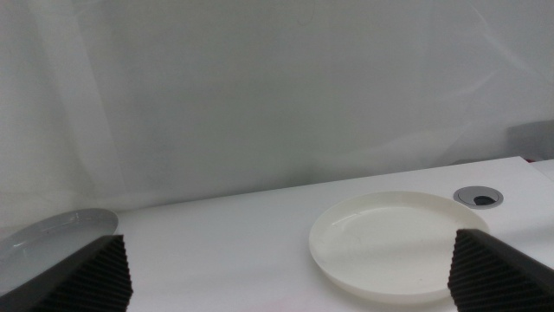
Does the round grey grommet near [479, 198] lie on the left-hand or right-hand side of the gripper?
Hmm, right.
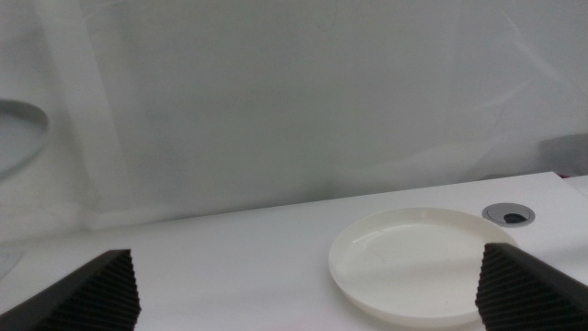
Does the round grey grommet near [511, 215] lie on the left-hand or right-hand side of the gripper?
Hmm, right.
